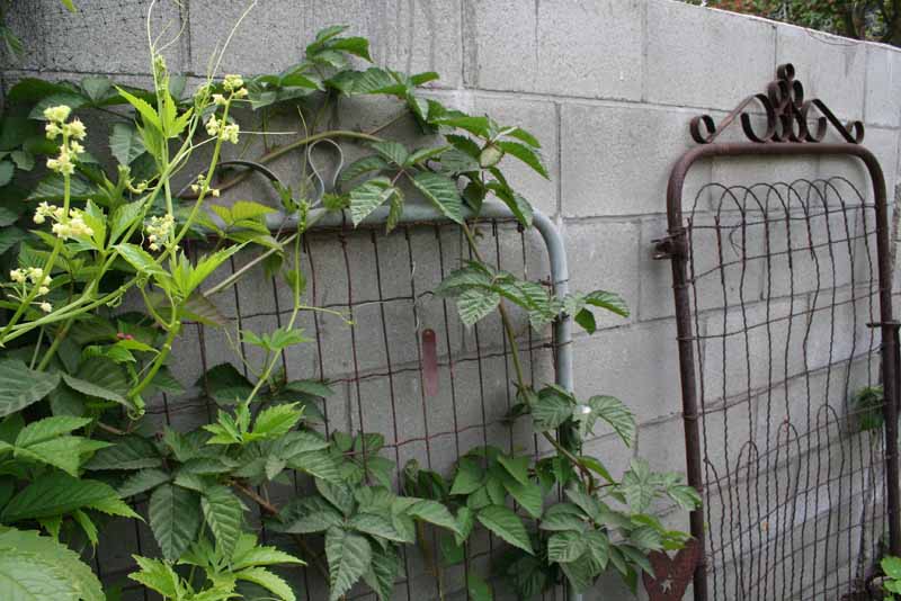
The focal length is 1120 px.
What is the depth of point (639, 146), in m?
2.082
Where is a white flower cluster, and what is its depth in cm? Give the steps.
Pixel: (68, 135)
Edge pixels: (61, 105), (69, 175)
Size in pixels = √((69 − 61)² + (175 − 105)²) = 70 px
Actual size ≈ 7.7 cm
Distance = focal length × actual size ÷ size in pixels = 1120 × 7.7 ÷ 70 = 123.2 cm
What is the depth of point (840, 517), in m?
2.678
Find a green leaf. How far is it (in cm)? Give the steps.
Pixel: (126, 455)
Edge pixels: (85, 465), (155, 450)
Size in pixels = √((155 − 85)² + (465 − 450)²) = 72 px
Actual size ≈ 9.3 cm
Distance = focal length × actual size ÷ size in pixels = 1120 × 9.3 ÷ 72 = 144.7 cm
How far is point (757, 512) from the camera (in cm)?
239.5
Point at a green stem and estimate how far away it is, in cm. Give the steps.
Pixel: (519, 364)
Edge pixels: (461, 224), (587, 483)
Size in pixels = √((587 − 461)² + (483 − 224)²) = 288 px
Actual size ≈ 47.6 cm
Distance = focal length × actual size ÷ size in pixels = 1120 × 47.6 ÷ 288 = 185.1 cm
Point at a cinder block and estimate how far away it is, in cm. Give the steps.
Pixel: (623, 159)
Edge pixels: (561, 166), (707, 162)
Size in pixels = √((707 − 561)² + (166 − 162)²) = 146 px
Actual size ≈ 26.7 cm
Distance = focal length × actual size ÷ size in pixels = 1120 × 26.7 ÷ 146 = 204.8 cm
